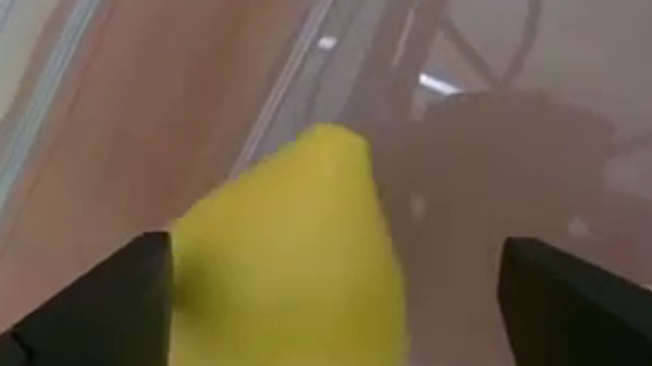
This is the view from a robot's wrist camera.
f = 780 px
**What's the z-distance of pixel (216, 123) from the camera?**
15.3 cm

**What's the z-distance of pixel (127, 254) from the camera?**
9.6 cm

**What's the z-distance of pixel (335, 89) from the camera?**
14.9 cm

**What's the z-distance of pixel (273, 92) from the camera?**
15.1 cm

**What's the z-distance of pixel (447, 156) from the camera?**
14.5 cm

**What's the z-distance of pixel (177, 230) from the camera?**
12.1 cm

